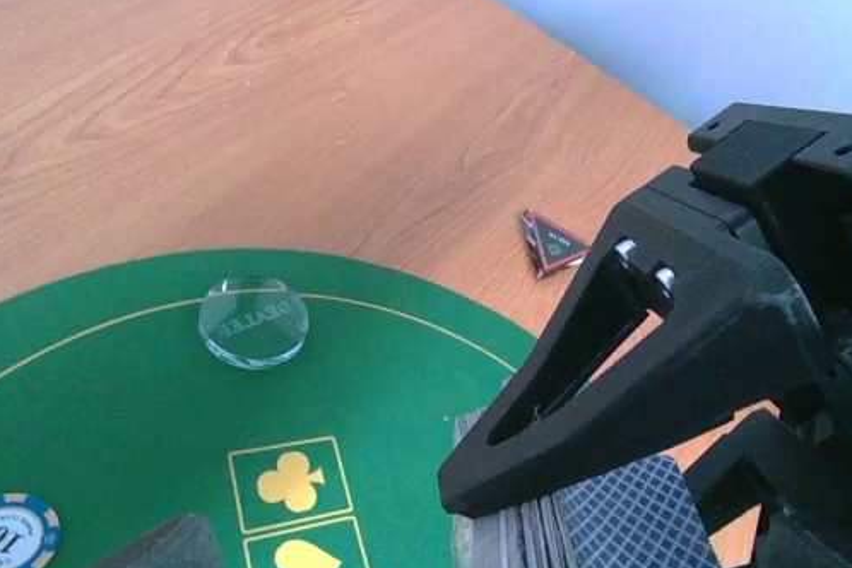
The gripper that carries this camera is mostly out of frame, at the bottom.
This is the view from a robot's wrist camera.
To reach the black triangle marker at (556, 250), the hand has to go right.
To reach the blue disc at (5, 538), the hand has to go left.
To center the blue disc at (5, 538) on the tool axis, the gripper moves 20.1 cm to the left and 13.0 cm down.
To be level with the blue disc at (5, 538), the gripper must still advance 13.9 cm.
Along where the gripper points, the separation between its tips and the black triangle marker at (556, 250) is 42.1 cm.
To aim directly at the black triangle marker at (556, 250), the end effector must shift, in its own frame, down.
